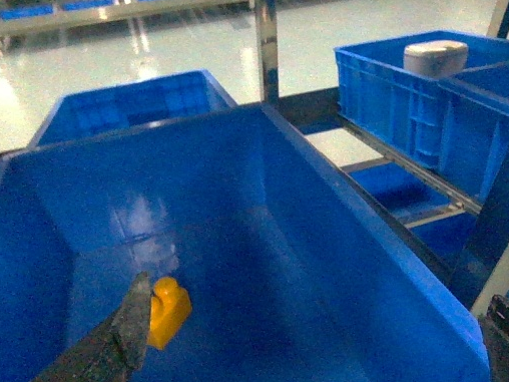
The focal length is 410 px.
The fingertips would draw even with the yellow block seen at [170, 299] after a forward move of 0.281 m.
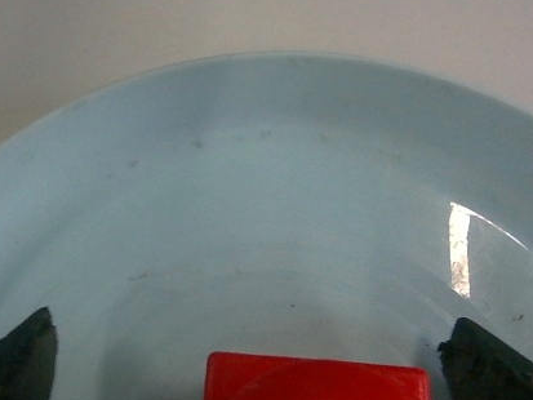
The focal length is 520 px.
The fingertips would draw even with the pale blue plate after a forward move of 0.030 m.
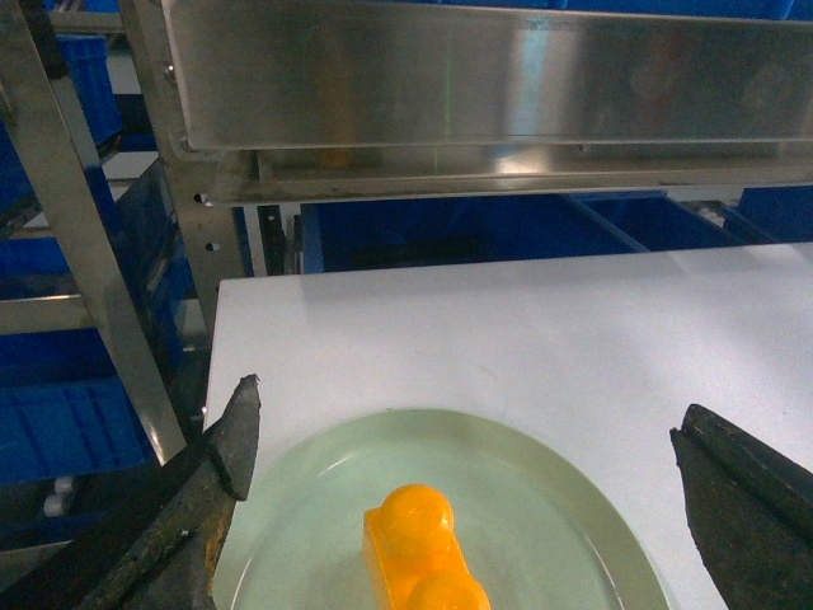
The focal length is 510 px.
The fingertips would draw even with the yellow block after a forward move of 0.032 m.
